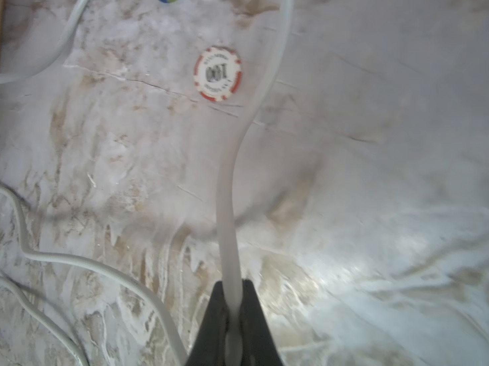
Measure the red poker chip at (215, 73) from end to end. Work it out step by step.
Physical span ≈ 4.1 cm
Opposite edges: (193, 72), (242, 76)
Span in pixels = √((242 - 193)² + (76 - 72)²) = 49 px
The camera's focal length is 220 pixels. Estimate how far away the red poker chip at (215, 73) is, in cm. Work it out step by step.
Distance = focal length · physical span / span in pixels = 220 · 4.1 / 49 = 18.4 cm
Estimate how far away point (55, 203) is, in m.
0.256
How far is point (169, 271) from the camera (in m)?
0.207
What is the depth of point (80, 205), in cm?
24.3
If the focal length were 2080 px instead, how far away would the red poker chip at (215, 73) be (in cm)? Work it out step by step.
Distance = focal length · physical span / span in pixels = 2080 · 4.1 / 49 = 174.0 cm
